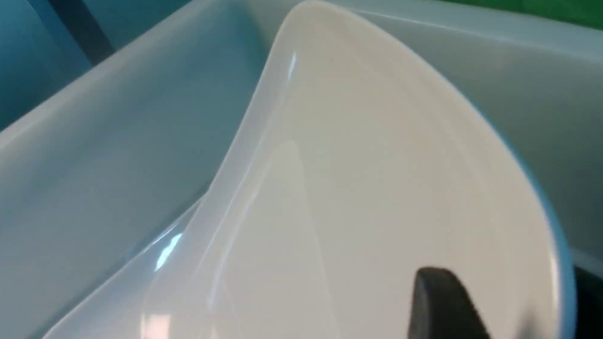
Question: Give me the range from the camera to pixel (65, 119). Round it.
Answer: 0.36m

Question: Is pixel (534, 267) in front of pixel (22, 304), as seen from the camera? True or false?
Answer: True

Question: From the camera, how far is pixel (520, 60)? Round it.
Answer: 0.27m

Question: Checking: how far is pixel (176, 303) from pixel (520, 60)? Round it.
Answer: 0.24m

Question: What distance is pixel (176, 303) from the camera at? Round it.
Answer: 0.33m

Question: For this image, is pixel (91, 167) less than 0.7m away from the camera? True or false?
Answer: True

Question: How far does pixel (111, 290) lie from the point of view of this shot? Round it.
Answer: 0.37m

